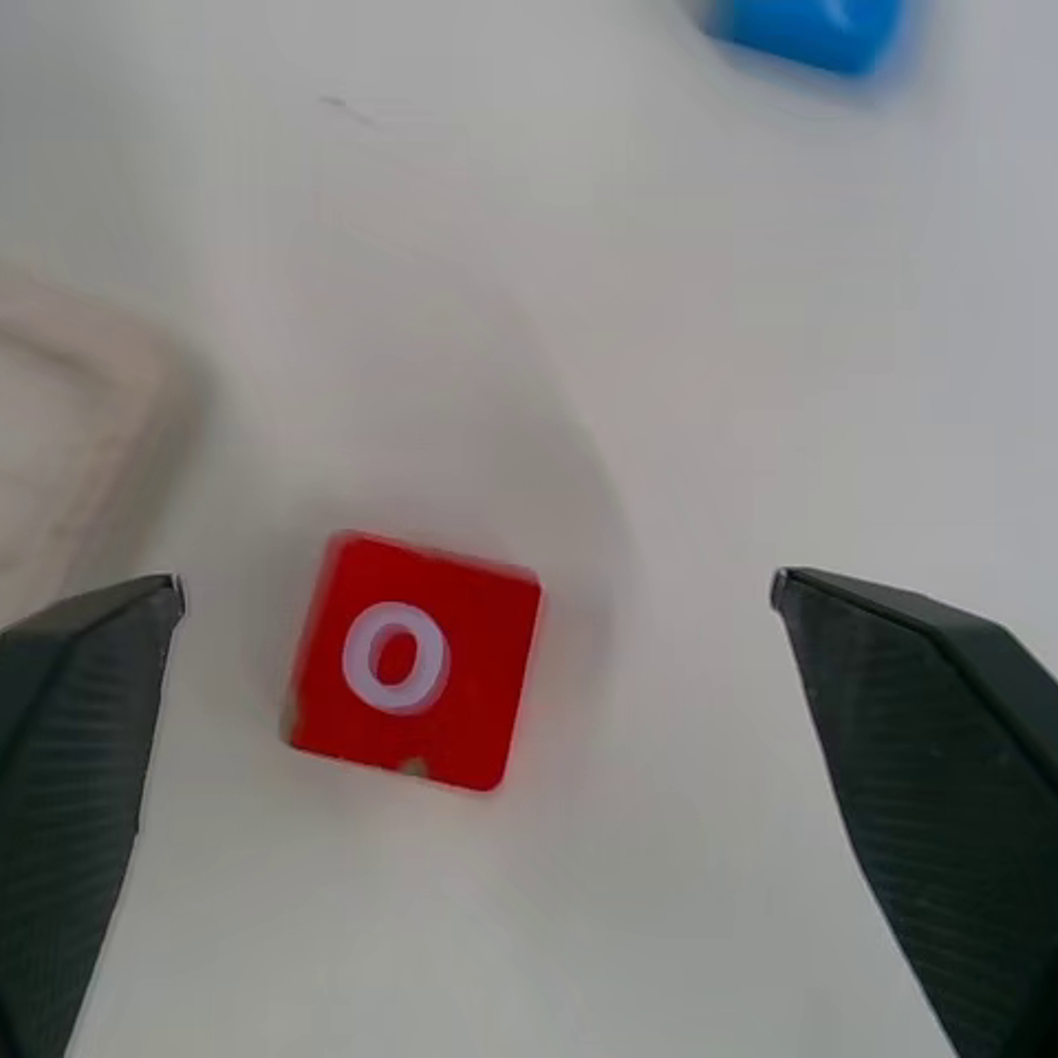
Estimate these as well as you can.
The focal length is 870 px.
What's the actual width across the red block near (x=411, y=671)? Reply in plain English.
To grasp the red block near (x=411, y=671), the gripper must open about 33 millimetres.
